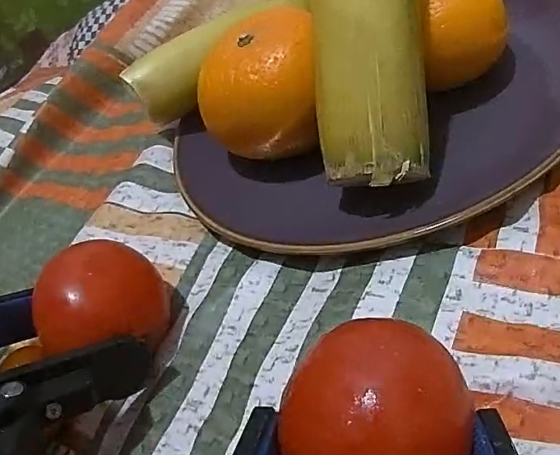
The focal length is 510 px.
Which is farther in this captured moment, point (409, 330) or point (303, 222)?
point (303, 222)

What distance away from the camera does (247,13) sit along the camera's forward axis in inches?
9.27

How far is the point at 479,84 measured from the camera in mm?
196

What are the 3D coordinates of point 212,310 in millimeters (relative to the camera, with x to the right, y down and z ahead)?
(-24, 28, 176)

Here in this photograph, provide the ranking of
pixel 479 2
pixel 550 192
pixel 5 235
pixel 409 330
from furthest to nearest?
pixel 5 235 > pixel 479 2 > pixel 550 192 > pixel 409 330

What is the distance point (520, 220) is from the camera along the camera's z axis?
15.0 cm

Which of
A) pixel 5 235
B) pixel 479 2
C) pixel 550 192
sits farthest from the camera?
pixel 5 235

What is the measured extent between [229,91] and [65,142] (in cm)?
17.4

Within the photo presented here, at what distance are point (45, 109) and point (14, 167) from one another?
1.64 inches

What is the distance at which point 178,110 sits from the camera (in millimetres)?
236

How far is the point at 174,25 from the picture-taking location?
34.3 centimetres

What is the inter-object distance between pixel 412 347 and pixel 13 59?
5.132 ft

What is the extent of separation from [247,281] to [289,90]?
0.232ft

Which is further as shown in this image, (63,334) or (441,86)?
(441,86)

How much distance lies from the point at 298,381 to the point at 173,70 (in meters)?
0.17

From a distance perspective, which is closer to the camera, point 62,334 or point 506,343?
point 506,343

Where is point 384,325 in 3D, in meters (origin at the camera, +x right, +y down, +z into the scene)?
(0.023, 0.022, 0.109)

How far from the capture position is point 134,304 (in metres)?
0.16

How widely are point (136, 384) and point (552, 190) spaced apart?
0.485ft

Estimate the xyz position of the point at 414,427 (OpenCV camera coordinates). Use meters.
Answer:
(0.025, 0.038, 0.089)

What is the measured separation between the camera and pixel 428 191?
172mm

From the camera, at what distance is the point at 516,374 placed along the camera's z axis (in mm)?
118

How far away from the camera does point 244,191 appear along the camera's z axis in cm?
20.7
